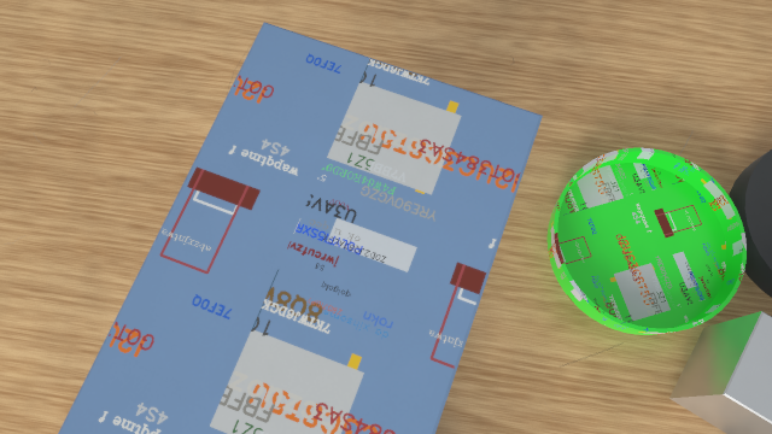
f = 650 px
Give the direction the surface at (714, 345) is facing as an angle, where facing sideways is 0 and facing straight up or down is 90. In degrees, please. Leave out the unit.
0
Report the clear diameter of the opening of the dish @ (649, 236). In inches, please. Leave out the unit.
4.4
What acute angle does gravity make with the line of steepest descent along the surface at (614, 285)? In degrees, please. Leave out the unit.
90
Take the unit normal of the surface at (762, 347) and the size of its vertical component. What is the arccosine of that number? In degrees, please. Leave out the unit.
0
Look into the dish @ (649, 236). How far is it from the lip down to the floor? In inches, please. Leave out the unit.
0.7
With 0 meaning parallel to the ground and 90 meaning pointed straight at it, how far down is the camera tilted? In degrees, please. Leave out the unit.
73
